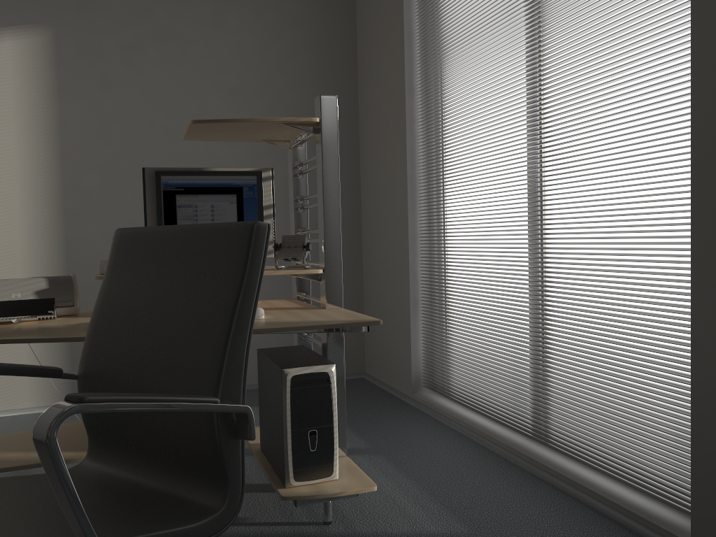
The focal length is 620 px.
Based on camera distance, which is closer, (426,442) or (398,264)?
(426,442)

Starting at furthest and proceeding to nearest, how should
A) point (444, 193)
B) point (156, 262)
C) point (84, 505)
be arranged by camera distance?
1. point (444, 193)
2. point (156, 262)
3. point (84, 505)

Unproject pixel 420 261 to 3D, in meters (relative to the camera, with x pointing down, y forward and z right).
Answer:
(-0.04, 3.72, 0.38)

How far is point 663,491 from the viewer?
6.74ft

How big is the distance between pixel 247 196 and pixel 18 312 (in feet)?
3.20

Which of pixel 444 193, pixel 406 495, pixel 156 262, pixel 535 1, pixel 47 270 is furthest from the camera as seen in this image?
pixel 47 270

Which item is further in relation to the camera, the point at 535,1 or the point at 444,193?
the point at 444,193

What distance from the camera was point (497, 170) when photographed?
9.54 feet

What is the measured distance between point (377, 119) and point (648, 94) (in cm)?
222

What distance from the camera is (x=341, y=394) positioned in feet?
8.10

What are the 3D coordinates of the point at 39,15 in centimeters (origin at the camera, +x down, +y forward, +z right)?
(-151, 371, -191)

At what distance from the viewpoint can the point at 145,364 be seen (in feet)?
4.28

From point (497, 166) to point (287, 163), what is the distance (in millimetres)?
1661

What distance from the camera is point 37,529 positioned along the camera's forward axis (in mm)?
1017

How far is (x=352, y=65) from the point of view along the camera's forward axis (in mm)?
4399

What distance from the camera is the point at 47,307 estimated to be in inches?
95.0

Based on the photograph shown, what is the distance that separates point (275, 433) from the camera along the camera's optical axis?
7.48 ft

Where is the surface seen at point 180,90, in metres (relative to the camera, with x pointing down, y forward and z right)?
(-1.15, 4.01, -1.15)

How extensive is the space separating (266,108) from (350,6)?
97 centimetres

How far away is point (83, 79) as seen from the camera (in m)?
3.81

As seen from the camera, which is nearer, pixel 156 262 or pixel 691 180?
pixel 156 262

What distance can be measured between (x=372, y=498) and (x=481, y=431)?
84cm

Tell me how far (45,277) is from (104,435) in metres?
1.25
